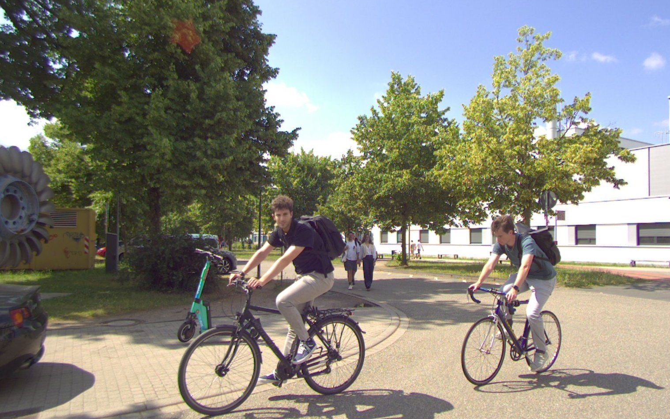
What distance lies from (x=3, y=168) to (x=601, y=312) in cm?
1227

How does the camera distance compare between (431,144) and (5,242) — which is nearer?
(5,242)

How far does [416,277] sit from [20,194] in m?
12.2

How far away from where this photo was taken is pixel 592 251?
33319 mm

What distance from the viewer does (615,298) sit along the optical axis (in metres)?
10.6

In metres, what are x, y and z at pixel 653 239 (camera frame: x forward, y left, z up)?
(30.16, -21.29, -1.99)

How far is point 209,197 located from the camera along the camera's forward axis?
34.5 ft

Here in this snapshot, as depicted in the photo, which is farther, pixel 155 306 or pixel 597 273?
pixel 597 273

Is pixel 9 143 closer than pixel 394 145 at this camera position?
Yes

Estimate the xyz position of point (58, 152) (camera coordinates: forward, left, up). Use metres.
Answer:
(26.82, 17.46, 3.46)

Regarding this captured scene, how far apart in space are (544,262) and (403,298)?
6218 millimetres

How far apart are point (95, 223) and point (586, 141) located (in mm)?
23020

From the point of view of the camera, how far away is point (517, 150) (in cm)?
1583

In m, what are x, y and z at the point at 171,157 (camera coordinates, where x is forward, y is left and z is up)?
(10.26, 3.91, 1.20)

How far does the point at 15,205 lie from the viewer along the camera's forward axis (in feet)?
29.8

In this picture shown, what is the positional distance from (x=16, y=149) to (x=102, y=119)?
7.30ft

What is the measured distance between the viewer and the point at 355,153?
81.0 feet

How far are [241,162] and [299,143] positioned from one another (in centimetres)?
3315

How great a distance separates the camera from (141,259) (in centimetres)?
1022

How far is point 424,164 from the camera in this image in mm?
22822

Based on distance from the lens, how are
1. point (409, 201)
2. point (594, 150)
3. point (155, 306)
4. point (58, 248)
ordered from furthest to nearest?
point (409, 201) > point (58, 248) > point (594, 150) > point (155, 306)

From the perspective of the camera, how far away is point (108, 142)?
10.9 m

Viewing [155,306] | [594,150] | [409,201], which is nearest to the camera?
[155,306]
